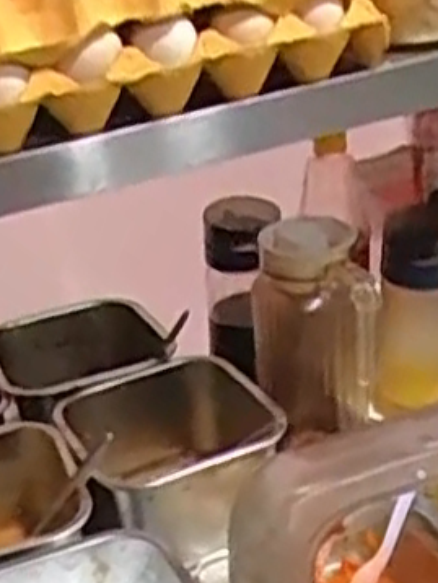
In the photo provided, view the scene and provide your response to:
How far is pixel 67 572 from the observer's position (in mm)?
671

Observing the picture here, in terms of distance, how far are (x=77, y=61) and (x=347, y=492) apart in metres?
0.281

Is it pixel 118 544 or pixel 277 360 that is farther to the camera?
pixel 277 360

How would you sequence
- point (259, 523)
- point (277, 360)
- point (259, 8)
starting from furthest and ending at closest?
point (277, 360)
point (259, 523)
point (259, 8)

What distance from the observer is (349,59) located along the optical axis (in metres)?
0.680

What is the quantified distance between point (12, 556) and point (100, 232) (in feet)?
1.883

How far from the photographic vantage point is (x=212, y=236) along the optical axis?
931 mm

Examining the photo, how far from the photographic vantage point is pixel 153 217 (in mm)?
1150

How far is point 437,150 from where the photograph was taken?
1.066m

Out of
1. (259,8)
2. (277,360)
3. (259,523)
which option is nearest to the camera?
(259,8)

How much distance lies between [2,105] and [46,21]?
0.051 m

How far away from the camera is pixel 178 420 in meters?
0.889

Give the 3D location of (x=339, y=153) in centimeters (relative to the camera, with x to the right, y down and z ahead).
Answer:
(10.6, -12.0, 95.8)

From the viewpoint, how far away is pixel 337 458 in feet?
2.246

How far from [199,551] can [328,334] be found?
0.190m

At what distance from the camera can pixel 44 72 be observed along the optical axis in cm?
57.9

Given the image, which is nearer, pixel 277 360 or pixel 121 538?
pixel 121 538

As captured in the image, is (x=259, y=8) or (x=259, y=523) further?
(x=259, y=523)

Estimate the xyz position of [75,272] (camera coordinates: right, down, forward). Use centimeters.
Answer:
(-16.6, -2.1, 122.9)

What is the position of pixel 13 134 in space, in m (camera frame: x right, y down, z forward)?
(-0.114, -0.087, 0.593)

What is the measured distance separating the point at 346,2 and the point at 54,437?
1.230 feet

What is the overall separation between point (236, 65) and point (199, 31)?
2.9 cm

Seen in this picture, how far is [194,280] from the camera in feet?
3.814
